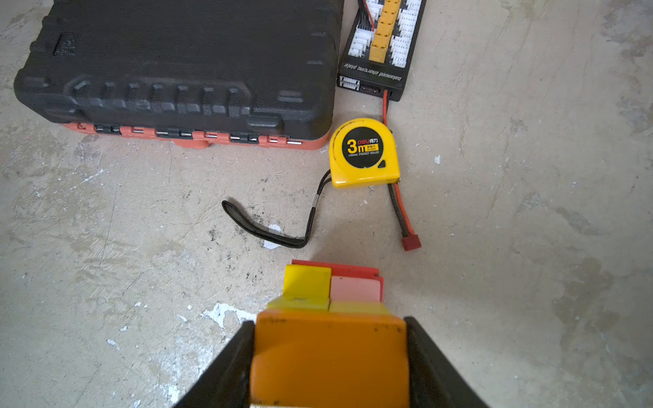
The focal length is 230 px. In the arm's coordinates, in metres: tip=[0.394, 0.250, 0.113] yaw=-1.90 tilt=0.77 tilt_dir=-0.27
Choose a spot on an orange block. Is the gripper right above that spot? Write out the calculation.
Orange block: pixel (327, 359)
Where the gripper would land: (323, 333)
Offset right in the image ≈ 0.002 m
Offset up in the image ≈ -0.006 m
Image right, in the arm's axes = (cos(yaw), sin(yaw)) = (cos(-1.90), sin(-1.90)) = (-0.323, -0.946)
Image up, in the arm's axes = (-sin(yaw), cos(yaw)) = (0.946, -0.323)
Move = offset right × image right + offset up × image up = 0.002 × (-0.323, -0.946) + (-0.006) × (0.946, -0.323) = (-0.006, 0.000) m
Goal = tip + move = (0.394, 0.250) + (-0.006, 0.000) = (0.388, 0.250) m
Distance to move = √((-0.006)² + 0.000²) = 0.006 m
Lined up (within 0.02 m)? 0.006 < 0.02, so yes
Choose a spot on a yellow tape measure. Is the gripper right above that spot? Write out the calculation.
Yellow tape measure: pixel (364, 160)
Where the gripper would land: (323, 333)
Offset right in the image ≈ 0.030 m
Offset up in the image ≈ 0.108 m
Image right, in the arm's axes = (cos(yaw), sin(yaw)) = (cos(-1.90), sin(-1.90)) = (-0.323, -0.946)
Image up, in the arm's axes = (-sin(yaw), cos(yaw)) = (0.946, -0.323)
Move = offset right × image right + offset up × image up = 0.030 × (-0.323, -0.946) + 0.108 × (0.946, -0.323) = (0.092, -0.063) m
Goal = tip + move = (0.394, 0.250) + (0.092, -0.063) = (0.486, 0.187) m
Distance to move = √(0.092² + (-0.063)²) = 0.112 m
Lined up (within 0.02 m)? 0.112 ≥ 0.02, so no
